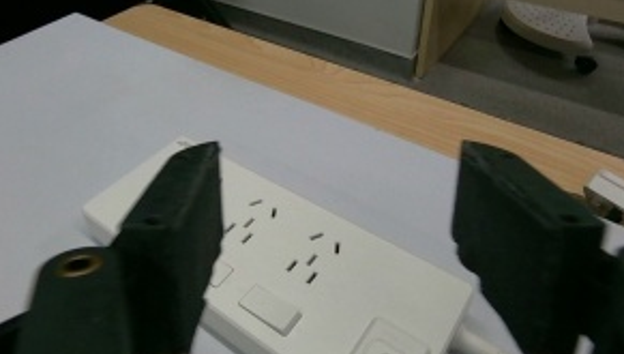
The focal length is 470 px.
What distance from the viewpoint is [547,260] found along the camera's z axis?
0.070 metres

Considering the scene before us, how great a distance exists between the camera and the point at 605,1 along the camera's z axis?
1.185 metres

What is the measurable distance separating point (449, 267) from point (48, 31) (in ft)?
1.605

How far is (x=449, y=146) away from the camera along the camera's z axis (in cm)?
38.7

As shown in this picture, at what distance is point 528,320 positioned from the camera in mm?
75

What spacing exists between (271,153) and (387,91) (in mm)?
155

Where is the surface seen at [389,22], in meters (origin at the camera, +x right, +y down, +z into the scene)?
(0.244, -0.490, 1.451)

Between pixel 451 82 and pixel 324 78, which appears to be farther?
pixel 451 82

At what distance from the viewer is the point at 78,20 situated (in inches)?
20.47

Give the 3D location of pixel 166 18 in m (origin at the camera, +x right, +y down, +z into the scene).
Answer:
(-0.184, -0.201, 0.571)

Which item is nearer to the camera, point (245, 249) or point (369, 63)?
point (245, 249)

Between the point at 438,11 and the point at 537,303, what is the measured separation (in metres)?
1.498

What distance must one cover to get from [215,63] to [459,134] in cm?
26.0

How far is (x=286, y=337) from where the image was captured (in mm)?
219

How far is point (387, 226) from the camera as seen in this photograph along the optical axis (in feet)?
0.984

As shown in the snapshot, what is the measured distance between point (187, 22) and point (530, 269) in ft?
1.842

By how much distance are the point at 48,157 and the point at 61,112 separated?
0.061m

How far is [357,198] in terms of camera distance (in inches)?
12.50

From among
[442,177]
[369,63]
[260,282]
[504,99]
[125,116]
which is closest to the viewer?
[260,282]

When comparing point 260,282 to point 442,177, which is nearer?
point 260,282

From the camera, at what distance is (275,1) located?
5.229 ft

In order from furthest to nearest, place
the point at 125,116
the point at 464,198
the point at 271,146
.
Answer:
1. the point at 125,116
2. the point at 271,146
3. the point at 464,198

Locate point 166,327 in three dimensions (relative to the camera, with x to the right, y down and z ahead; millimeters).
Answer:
(-23, 23, 73)
